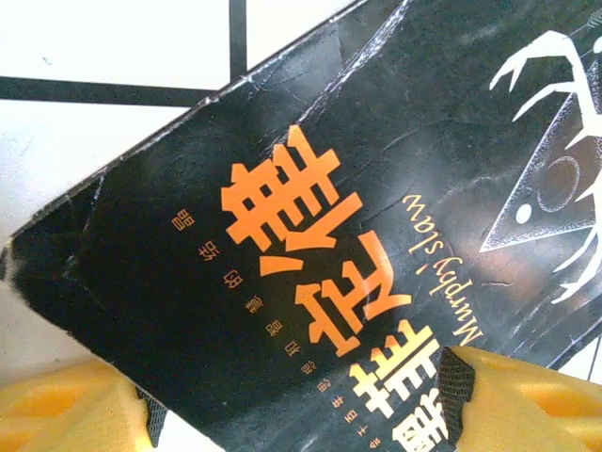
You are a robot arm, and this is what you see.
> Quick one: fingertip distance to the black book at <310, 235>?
The fingertips are 3.3 cm from the black book at <310, 235>.
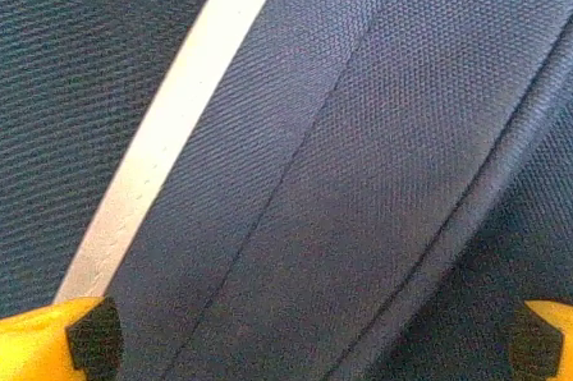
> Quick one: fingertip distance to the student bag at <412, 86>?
The fingertips are 4.8 cm from the student bag at <412, 86>.
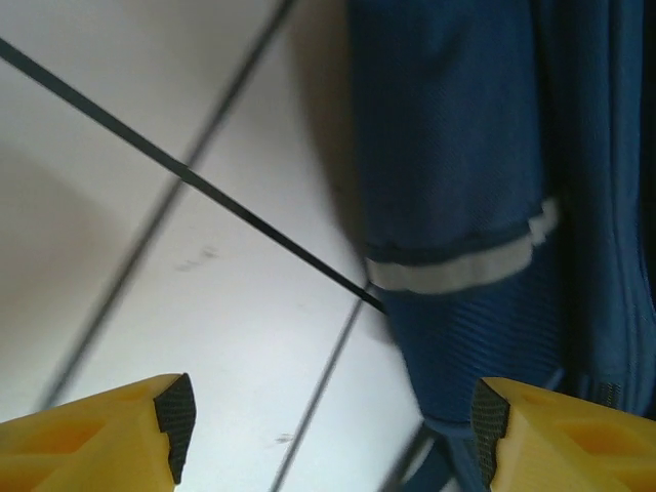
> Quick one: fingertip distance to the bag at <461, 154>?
The fingertips are 8.0 cm from the bag at <461, 154>.
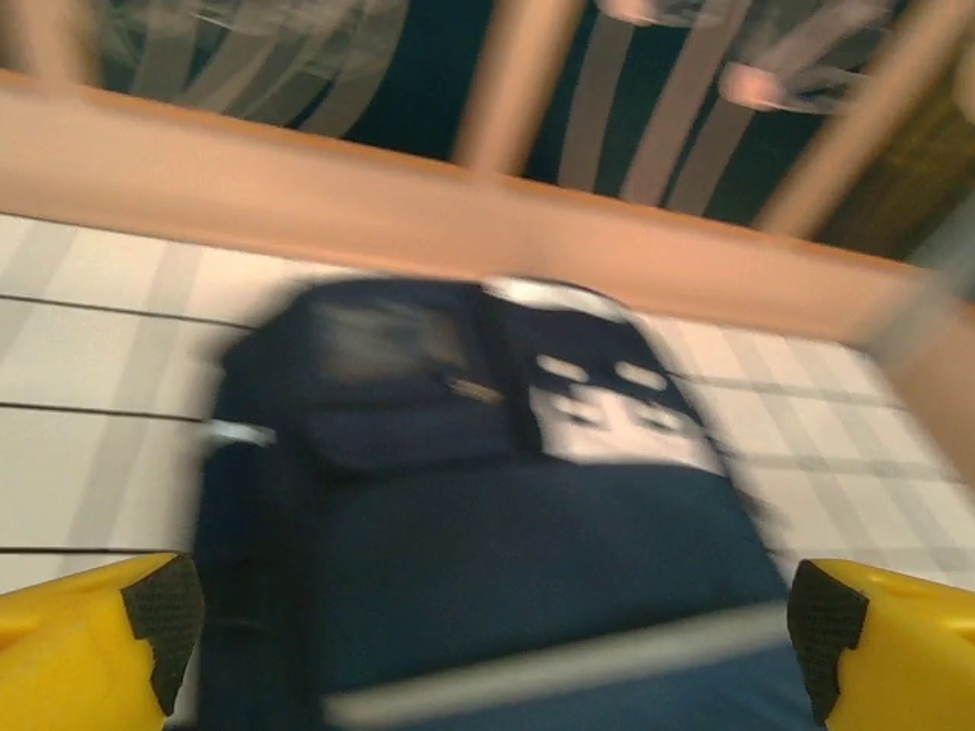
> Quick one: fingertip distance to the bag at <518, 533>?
The fingertips are 19.9 cm from the bag at <518, 533>.
